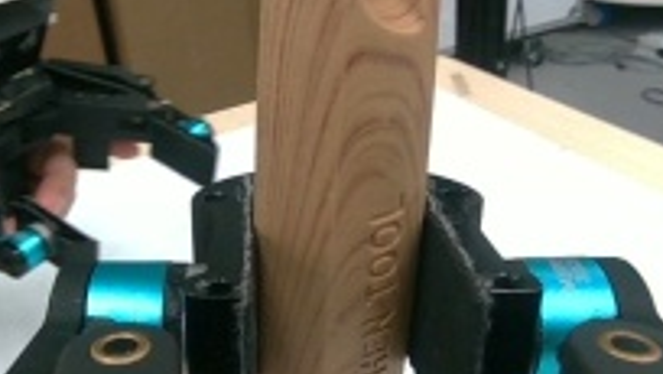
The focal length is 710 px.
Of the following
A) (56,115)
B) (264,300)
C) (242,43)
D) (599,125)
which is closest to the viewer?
(264,300)

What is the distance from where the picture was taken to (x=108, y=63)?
1.922 metres

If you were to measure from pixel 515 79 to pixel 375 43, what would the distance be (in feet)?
8.041

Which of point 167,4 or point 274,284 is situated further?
point 167,4

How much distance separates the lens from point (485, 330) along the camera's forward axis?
0.252 ft

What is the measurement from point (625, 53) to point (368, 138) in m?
2.717

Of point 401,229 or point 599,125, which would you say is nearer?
point 401,229

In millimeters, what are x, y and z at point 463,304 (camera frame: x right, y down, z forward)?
(15, 13, 83)

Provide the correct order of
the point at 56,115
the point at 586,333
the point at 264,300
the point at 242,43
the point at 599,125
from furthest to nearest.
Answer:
the point at 242,43
the point at 599,125
the point at 56,115
the point at 264,300
the point at 586,333

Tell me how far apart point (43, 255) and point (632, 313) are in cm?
22.4

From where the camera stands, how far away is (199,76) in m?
1.945

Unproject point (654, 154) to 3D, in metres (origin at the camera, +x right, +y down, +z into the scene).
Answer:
(0.246, -0.025, 0.571)

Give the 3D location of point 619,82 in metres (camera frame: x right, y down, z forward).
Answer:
(0.900, -0.328, 2.350)

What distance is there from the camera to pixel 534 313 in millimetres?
76

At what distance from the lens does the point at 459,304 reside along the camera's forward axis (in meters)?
0.083

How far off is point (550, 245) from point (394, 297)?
0.381 metres

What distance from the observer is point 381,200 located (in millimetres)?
88

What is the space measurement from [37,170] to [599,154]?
1.407 feet

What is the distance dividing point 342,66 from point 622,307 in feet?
0.134

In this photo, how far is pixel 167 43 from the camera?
6.116ft

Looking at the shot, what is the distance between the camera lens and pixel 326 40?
0.080 meters

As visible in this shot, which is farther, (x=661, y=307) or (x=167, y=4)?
(x=167, y=4)

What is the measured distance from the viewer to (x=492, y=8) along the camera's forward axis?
4.966 ft
